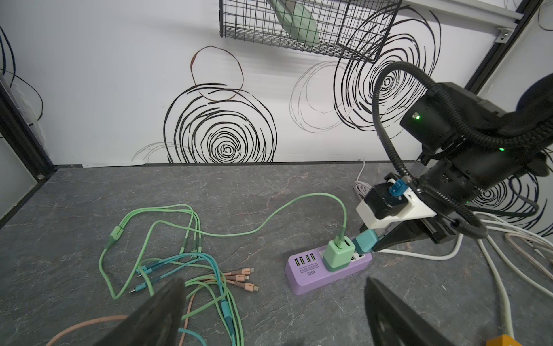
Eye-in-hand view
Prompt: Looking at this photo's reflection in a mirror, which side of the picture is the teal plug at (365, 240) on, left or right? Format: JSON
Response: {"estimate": "left"}

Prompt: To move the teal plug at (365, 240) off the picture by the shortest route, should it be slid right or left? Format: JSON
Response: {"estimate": "right"}

